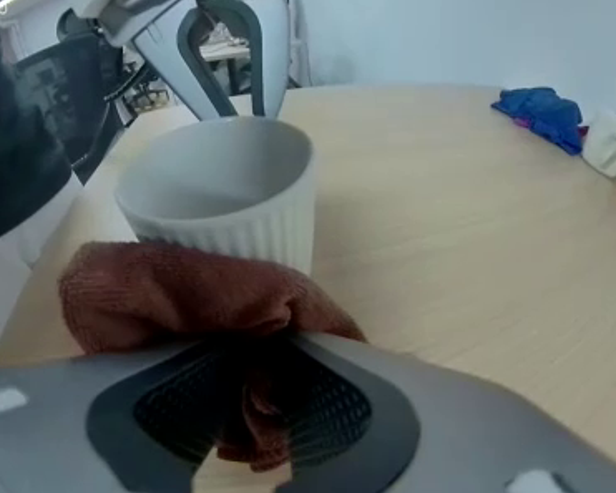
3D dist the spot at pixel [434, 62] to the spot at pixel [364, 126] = 0.883 metres.
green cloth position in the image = Can't see any green cloth.
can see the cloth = Yes.
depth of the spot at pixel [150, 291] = 0.080 metres.
